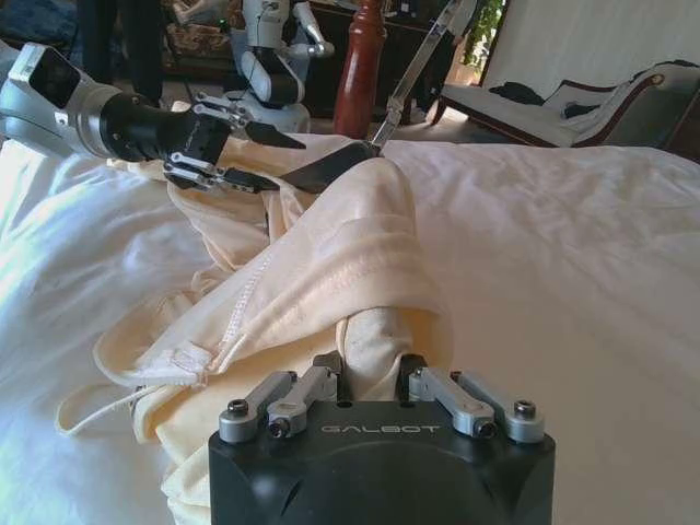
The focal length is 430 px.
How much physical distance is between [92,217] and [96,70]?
7.120 feet

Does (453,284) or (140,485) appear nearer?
(140,485)

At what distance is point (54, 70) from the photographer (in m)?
0.377

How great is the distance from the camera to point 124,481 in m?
0.261

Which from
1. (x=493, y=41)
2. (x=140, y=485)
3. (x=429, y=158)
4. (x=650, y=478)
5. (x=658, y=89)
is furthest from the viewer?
(x=493, y=41)

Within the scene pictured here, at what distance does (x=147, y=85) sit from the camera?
2.384 m

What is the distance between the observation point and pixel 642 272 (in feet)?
2.046

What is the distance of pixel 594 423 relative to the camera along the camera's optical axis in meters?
0.362

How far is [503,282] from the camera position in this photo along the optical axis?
54.1 cm

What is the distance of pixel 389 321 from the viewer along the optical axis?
0.193 metres

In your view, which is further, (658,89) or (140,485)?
(658,89)

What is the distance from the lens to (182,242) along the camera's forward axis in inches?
19.45

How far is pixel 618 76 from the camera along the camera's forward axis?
10.969 ft

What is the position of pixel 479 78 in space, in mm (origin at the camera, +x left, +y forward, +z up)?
(-1517, 4800, 2114)

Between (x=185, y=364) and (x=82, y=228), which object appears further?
(x=82, y=228)

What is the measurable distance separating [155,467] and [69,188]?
0.441 meters

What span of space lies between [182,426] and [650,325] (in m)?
0.531

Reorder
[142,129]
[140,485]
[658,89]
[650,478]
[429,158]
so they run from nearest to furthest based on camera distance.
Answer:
1. [140,485]
2. [650,478]
3. [142,129]
4. [429,158]
5. [658,89]

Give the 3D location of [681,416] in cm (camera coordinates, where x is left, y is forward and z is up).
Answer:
(-30.4, 38.3, -13.6)

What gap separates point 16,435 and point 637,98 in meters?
3.247

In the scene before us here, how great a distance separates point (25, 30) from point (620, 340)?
3.991 m

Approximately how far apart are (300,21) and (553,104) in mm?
2336

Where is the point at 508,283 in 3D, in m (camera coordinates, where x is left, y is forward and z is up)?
(-0.206, 0.540, -0.023)
